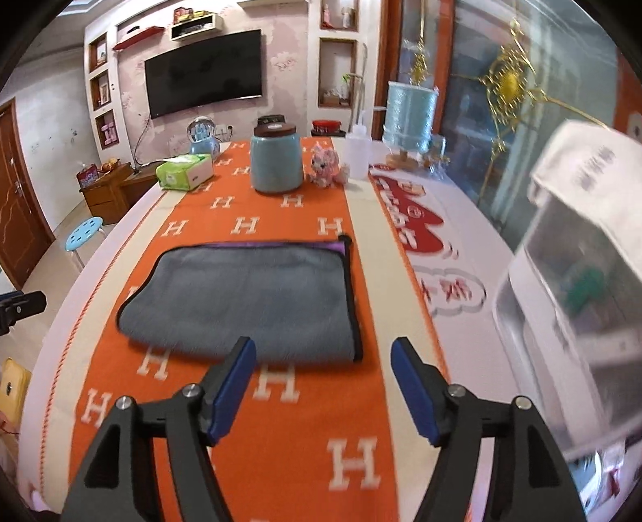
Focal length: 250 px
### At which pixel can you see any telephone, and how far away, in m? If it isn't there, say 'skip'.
skip

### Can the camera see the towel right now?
Yes.

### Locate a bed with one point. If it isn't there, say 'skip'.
skip

